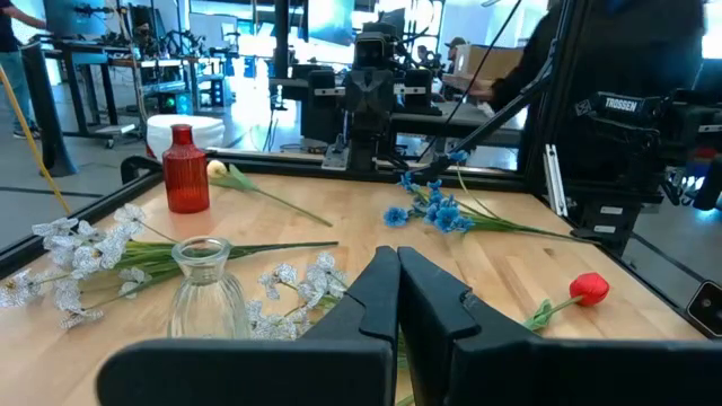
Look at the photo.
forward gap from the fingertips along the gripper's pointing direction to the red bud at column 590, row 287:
246 mm.
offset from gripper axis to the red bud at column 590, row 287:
Right 236 mm, down 162 mm.
